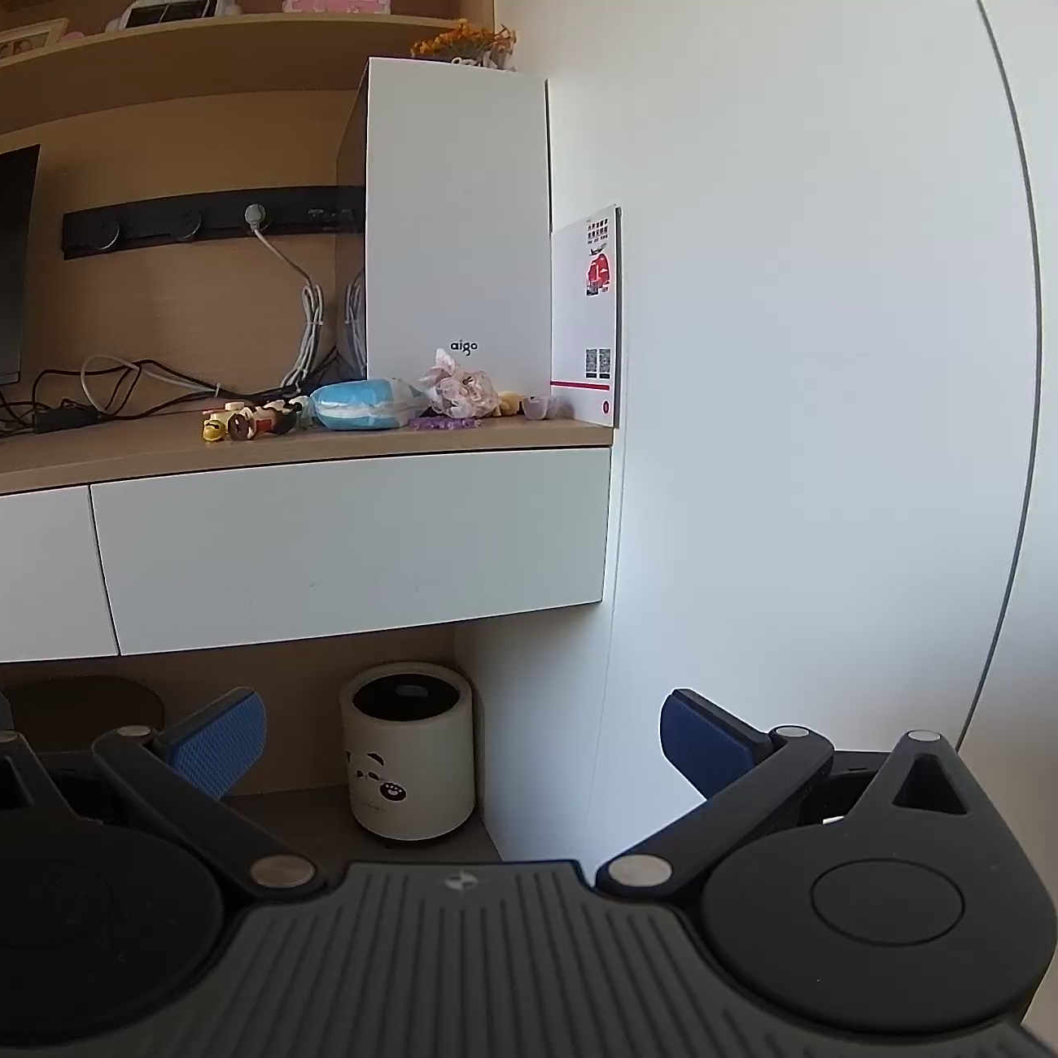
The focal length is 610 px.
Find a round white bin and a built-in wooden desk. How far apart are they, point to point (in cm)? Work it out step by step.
Round white bin: pixel (413, 757), depth ≈ 101.6 cm
Built-in wooden desk: pixel (45, 464), depth ≈ 44.3 cm
Gap across the image ≈ 52.4 cm
Depth gap = 101.6 - 44.3 = 57.3 cm
Total distance = √(gap across the image² + depth gap²) = √(52.4² + 57.3²) = 77.6 cm
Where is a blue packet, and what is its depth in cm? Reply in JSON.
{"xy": [360, 404], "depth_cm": 51.8}
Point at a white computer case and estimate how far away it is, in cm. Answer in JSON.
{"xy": [456, 219], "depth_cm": 60.6}
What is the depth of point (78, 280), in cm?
84.2
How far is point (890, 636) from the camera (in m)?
0.28
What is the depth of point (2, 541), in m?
0.44
